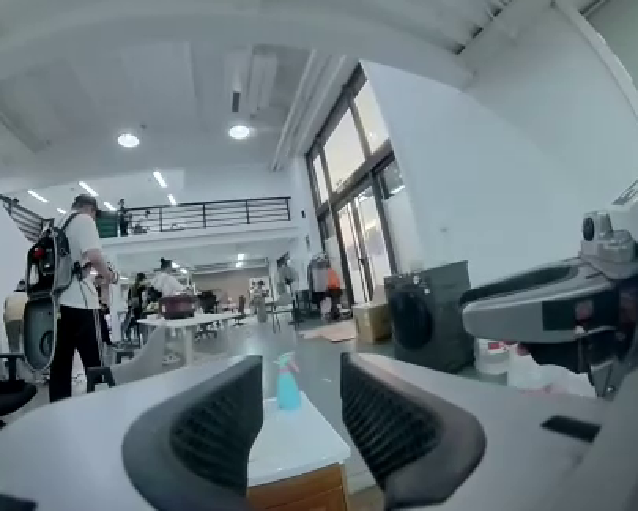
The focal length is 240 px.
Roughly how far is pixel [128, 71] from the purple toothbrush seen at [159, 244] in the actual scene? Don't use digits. purple toothbrush not visible
